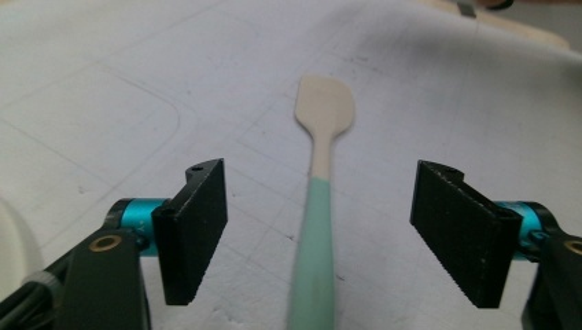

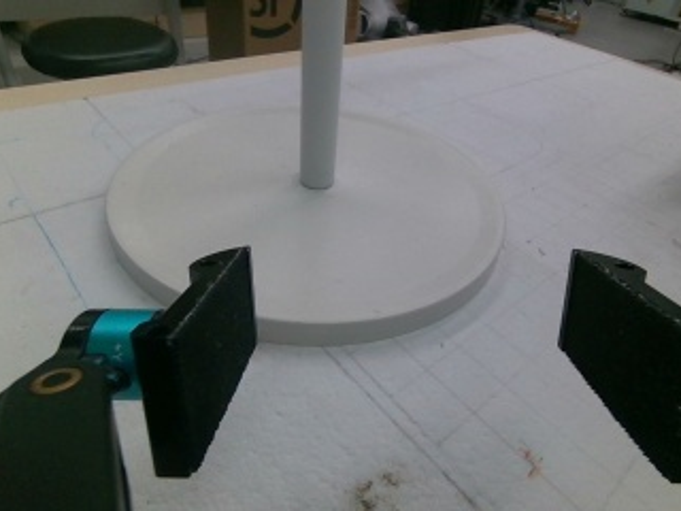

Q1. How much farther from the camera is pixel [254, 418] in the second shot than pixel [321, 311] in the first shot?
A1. 3.1 centimetres

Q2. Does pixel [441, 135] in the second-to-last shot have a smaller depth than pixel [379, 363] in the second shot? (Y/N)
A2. N

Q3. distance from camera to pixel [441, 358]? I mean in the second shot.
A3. 18.3 centimetres

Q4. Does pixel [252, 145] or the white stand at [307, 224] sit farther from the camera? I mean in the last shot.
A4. Pixel [252, 145]

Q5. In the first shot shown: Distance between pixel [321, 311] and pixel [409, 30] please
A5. 31.7 centimetres

